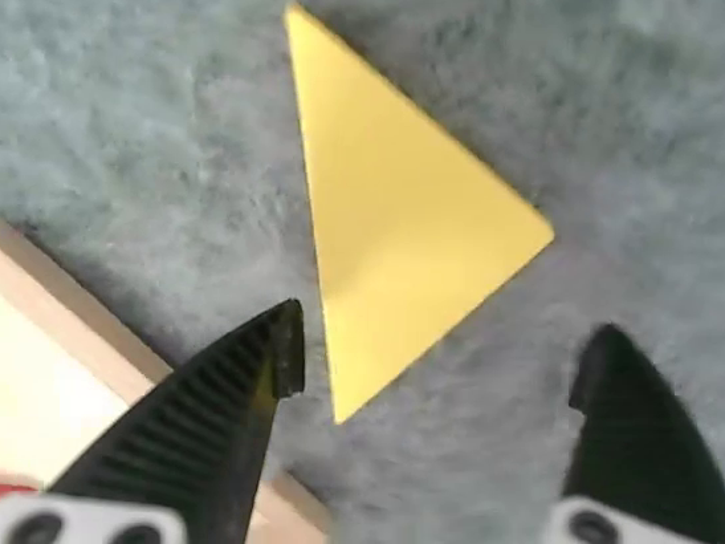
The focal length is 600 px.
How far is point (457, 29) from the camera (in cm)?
11.4
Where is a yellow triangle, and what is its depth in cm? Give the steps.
Position in the image: (402, 240)
Opposite edges: (311, 215), (515, 190)
Size in pixels = √((515 − 311)² + (215 − 190)²) = 206 px
Actual size ≈ 4.2 cm
Distance = focal length × actual size / size in pixels = 600 × 4.2 / 206 = 12.2 cm
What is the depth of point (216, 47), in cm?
11.6
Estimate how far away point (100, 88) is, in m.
0.121
